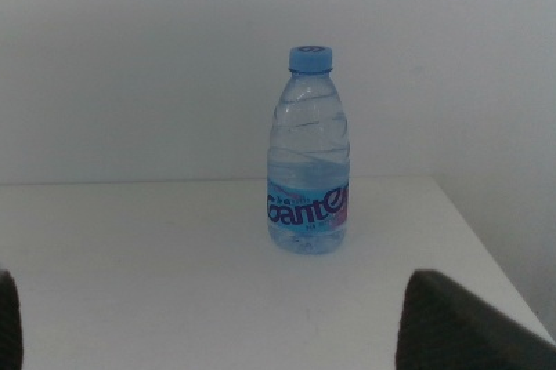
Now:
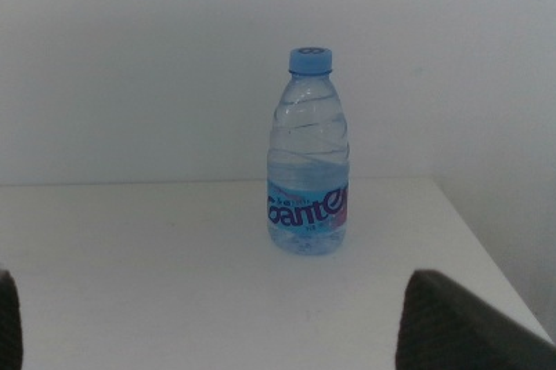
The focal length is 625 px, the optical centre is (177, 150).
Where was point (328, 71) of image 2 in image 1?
[328, 69]
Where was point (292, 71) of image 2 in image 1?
[292, 69]
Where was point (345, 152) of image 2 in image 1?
[345, 151]
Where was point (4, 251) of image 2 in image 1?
[2, 251]
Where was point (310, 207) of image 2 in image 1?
[310, 206]
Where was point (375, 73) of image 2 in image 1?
[375, 72]
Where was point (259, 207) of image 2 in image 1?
[258, 206]
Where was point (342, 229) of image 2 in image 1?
[342, 228]
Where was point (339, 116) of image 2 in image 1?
[339, 115]
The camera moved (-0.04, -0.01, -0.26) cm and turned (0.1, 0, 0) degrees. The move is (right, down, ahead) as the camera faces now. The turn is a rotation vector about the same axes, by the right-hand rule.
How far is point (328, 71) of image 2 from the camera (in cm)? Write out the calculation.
In image 1: (328, 69)
Lens distortion: small
Corrected for the turn = (328, 69) rotated by (-0.1, 0, 0) degrees = (328, 70)
Parallax in y = 70 − 71 = -1 px, too small to triangulate
Depth by eye ≈ 46.2 cm
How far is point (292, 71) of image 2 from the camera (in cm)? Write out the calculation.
In image 1: (292, 69)
Lens distortion: small
Corrected for the turn = (292, 69) rotated by (-0.1, 0, 0) degrees = (292, 70)
Parallax in y = 70 − 71 = -1 px, too small to triangulate
Depth by eye ≈ 46.7 cm
